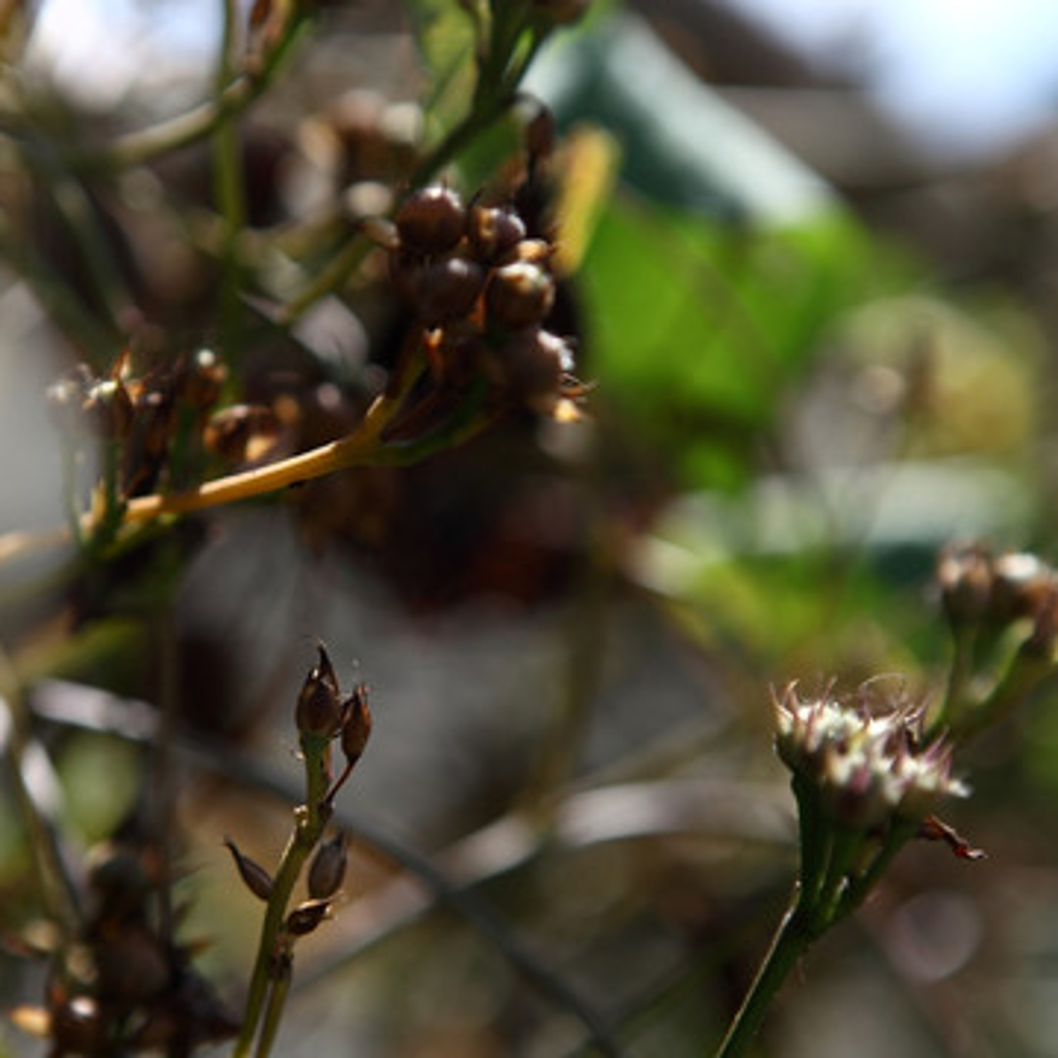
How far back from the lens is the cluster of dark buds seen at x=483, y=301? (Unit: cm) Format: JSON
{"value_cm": 16.1}

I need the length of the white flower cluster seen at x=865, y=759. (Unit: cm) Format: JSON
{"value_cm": 1.2}

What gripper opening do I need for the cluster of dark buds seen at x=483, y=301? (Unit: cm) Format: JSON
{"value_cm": 1.0}

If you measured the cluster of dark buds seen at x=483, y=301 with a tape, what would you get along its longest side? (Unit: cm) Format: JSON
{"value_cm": 1.6}

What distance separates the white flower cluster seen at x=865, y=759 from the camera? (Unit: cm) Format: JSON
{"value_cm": 16.5}

